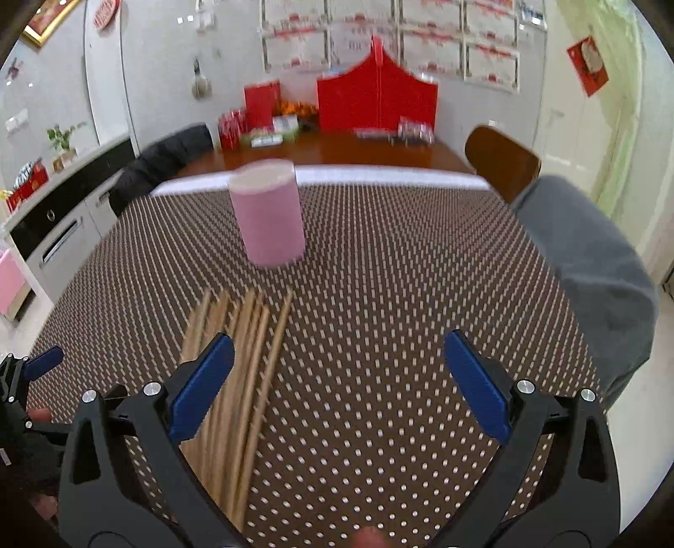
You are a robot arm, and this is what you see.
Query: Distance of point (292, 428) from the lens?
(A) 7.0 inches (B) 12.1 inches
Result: (A) 7.0 inches
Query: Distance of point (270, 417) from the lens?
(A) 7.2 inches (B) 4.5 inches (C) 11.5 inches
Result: (A) 7.2 inches
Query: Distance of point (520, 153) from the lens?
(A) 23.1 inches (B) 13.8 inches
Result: (A) 23.1 inches
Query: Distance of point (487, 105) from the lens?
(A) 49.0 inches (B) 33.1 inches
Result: (B) 33.1 inches
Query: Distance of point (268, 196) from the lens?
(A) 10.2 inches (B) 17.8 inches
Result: (A) 10.2 inches
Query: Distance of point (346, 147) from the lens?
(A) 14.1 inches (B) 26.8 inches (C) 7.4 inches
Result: (B) 26.8 inches
